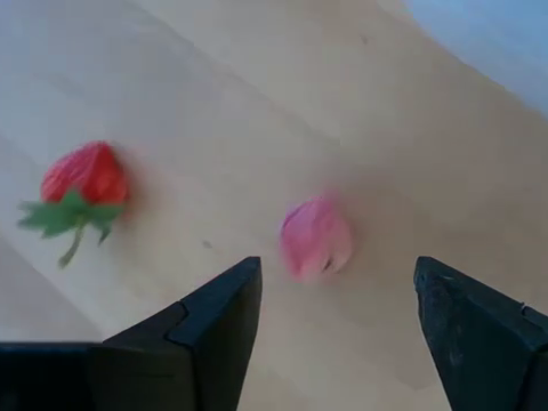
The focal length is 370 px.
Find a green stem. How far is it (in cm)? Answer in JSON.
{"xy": [64, 262], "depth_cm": 18.7}
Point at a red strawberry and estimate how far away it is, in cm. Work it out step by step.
Position in the image: (83, 188)
Edge pixels: (44, 235), (118, 163)
Size in the image = sqrt((118 - 44)^2 + (235 - 163)^2) = 103 px
Physical size: about 4.2 cm
Distance from the camera = focal length * physical size / size in the image = 370 * 4.2 / 103 = 15.1 cm
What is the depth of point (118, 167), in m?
0.17
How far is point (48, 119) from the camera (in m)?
0.18
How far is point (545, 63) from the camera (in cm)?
11.7
